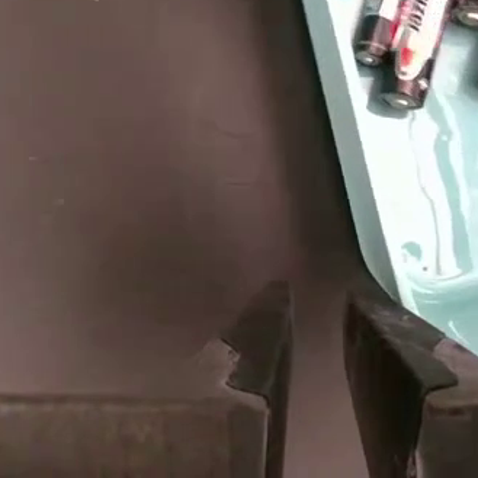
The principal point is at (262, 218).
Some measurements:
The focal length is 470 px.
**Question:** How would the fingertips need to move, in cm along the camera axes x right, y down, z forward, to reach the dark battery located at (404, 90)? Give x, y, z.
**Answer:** 3.0, -5.6, 3.0

